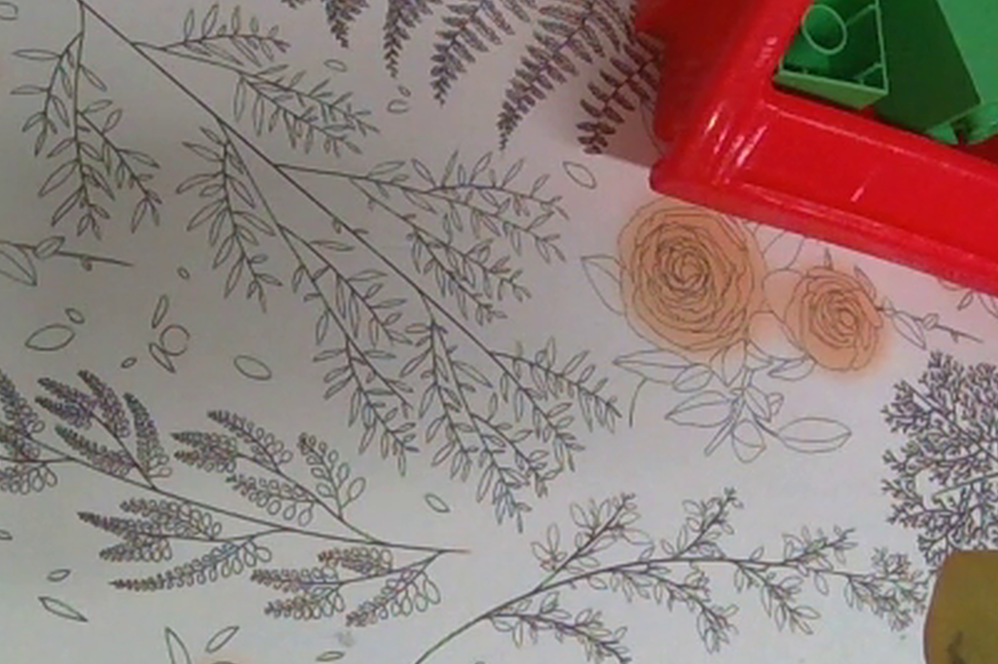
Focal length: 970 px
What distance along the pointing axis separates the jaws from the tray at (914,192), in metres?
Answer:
0.126 m
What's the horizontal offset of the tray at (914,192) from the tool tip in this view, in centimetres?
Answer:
right 10.5 cm
